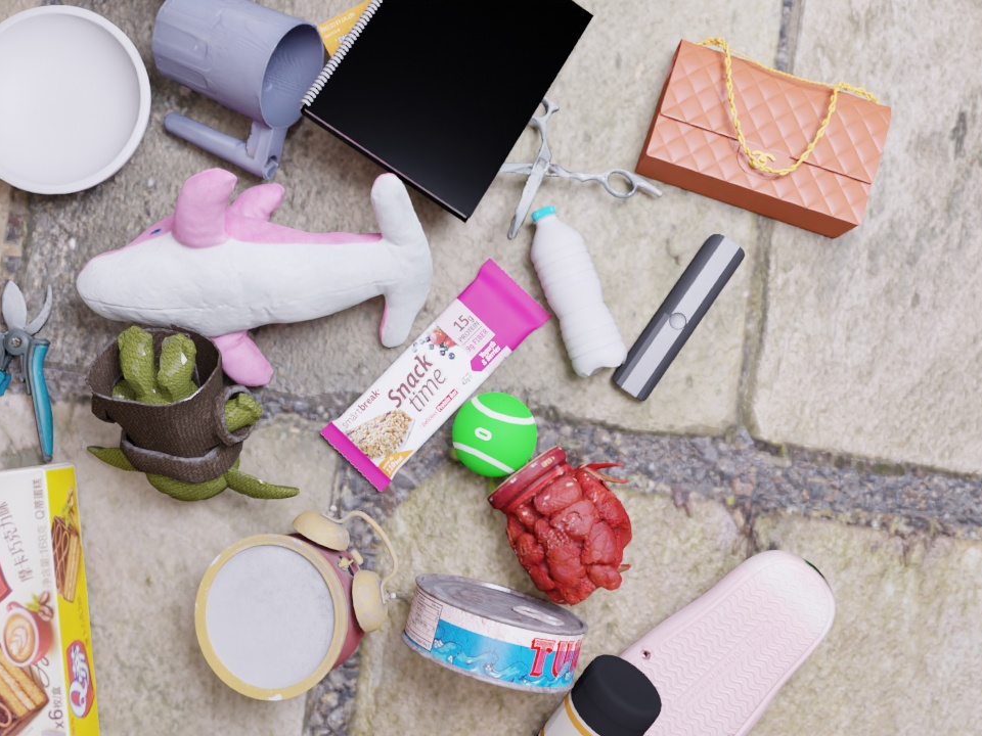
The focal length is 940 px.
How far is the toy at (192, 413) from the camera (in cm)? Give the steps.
Endpoints: (95, 363), (297, 493)
True size ~ 17.8 cm
Size in the image = sqrt((297 - 95)**2 + (493 - 363)**2) = 240 px
Depth = focal length * true size / size in the image = 940 * 17.8 / 240 = 69.7 cm
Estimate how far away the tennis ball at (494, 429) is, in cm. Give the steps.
Endpoints: (451, 434), (537, 434)
True size ~ 6.6 cm
Size in the image = 537 - 451 = 86 px
Depth = focal length * true size / size in the image = 940 * 6.6 / 86 = 72.1 cm
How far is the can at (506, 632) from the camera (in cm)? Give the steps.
Endpoints: (409, 611), (579, 654)
True size ~ 12.8 cm
Size in the image = sqrt((579 - 409)**2 + (654 - 611)**2) = 175 px
Depth = focal length * true size / size in the image = 940 * 12.8 / 175 = 68.8 cm
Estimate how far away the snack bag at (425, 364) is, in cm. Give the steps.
Endpoints: (520, 286), (350, 463)
True size ~ 19.7 cm
Size in the image = sqrt((520 - 350)**2 + (463 - 286)**2) = 245 px
Depth = focal length * true size / size in the image = 940 * 19.7 / 245 = 75.6 cm
